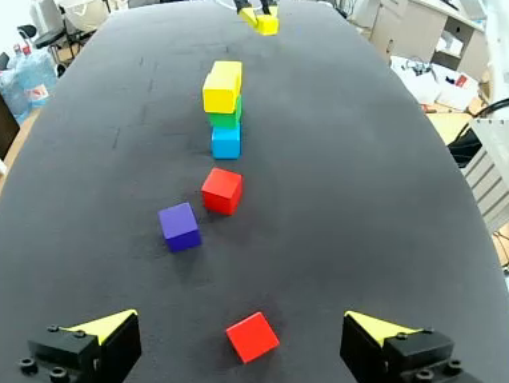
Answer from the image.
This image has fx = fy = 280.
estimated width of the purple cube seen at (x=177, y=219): 2.9 centimeters.
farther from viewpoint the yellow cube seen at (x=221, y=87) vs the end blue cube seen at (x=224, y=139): The end blue cube.
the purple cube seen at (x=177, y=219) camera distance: 24.5 centimeters.
